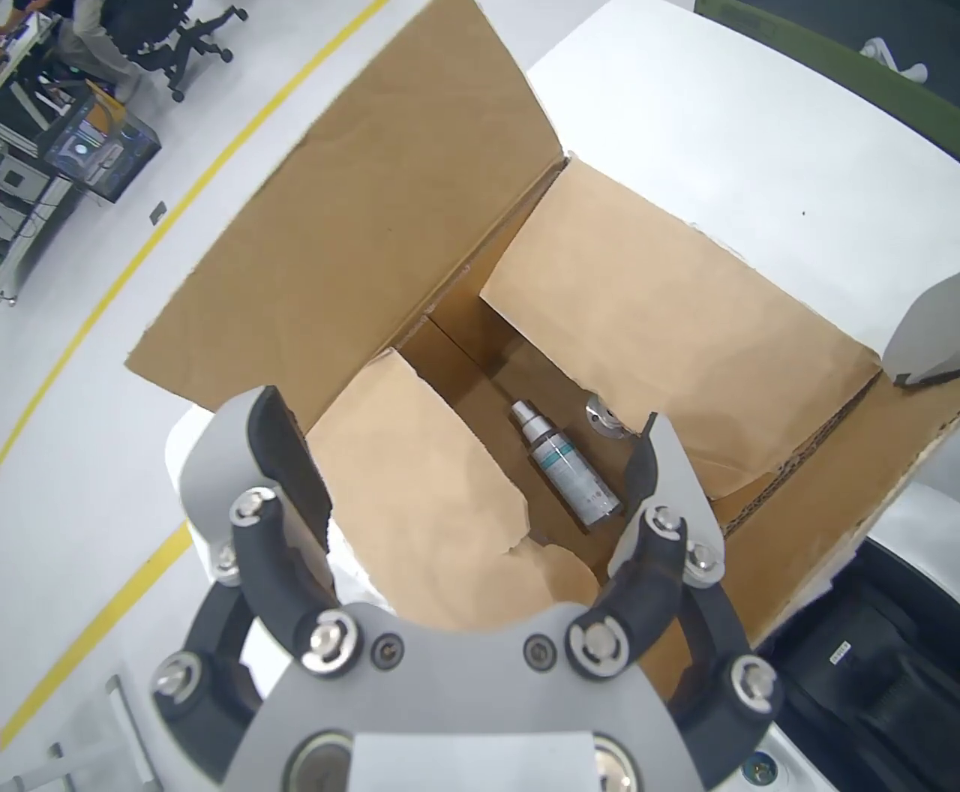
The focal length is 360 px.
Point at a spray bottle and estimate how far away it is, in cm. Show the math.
Location: (568, 475)
Edge pixels: (515, 402), (605, 519)
Size in the image = √((605 − 515)² + (519 − 402)²) = 148 px
True size ≈ 13.7 cm
Depth = focal length × true size / size in the image = 360 × 13.7 / 148 = 33.3 cm
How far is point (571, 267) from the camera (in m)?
0.25
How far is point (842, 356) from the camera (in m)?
0.18
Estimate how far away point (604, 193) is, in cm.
23.7
